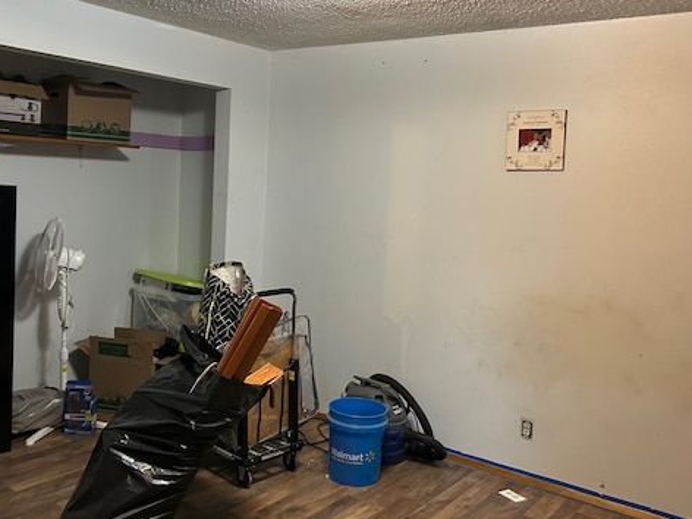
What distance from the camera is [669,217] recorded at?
10.3 ft

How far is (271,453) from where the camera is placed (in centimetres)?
352

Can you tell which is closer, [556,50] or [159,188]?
[556,50]

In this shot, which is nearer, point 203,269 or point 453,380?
point 453,380

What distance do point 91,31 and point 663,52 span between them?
2.87 meters

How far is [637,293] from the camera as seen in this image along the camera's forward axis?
3257mm

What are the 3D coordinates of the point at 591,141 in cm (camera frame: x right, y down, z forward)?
(123, -59, 334)

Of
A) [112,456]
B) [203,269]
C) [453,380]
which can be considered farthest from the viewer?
[203,269]

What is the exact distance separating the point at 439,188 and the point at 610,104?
1021 mm

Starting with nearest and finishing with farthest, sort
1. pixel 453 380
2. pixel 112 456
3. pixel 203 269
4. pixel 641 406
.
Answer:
pixel 112 456
pixel 641 406
pixel 453 380
pixel 203 269

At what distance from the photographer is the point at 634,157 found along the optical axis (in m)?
3.22

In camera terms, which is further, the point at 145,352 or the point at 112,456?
the point at 145,352

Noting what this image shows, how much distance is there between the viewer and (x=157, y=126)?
491cm

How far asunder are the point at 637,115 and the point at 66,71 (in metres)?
3.42

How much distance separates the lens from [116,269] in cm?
476

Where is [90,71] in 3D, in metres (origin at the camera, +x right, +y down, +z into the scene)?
(-1.70, -1.25, 4.37)

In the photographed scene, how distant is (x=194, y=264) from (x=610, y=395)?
2.98 meters

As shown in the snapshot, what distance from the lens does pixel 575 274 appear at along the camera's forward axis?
343 centimetres

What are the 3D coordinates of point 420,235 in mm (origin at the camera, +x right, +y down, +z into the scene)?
(436, -145, 3949)

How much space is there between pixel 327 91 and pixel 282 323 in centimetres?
151

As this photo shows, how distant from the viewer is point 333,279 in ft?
14.2

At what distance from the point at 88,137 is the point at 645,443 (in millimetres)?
3513

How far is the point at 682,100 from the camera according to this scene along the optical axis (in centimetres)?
309
